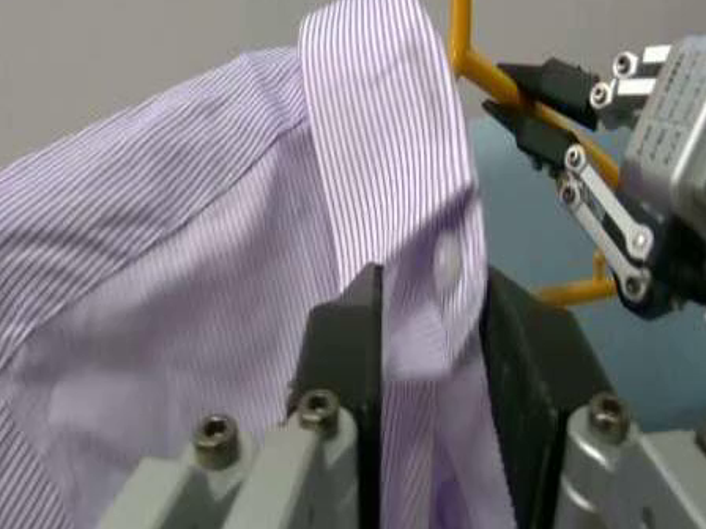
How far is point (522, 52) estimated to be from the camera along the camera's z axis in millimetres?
747

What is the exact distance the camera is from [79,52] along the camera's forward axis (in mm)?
673

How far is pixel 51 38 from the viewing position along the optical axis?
0.67 meters

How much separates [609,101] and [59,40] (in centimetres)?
66.2

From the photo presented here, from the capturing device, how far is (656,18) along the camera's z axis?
29.76 inches

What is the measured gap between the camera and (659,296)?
0.677 feet

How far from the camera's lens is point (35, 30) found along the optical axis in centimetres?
66.0

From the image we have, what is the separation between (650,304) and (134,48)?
2.167 ft

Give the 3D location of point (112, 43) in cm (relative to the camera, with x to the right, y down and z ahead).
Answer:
(-30.2, -20.8, 67.8)

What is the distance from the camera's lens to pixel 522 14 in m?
0.74

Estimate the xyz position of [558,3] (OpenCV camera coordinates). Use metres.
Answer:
(0.299, -0.283, 0.740)

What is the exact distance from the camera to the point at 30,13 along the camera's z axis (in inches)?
25.85
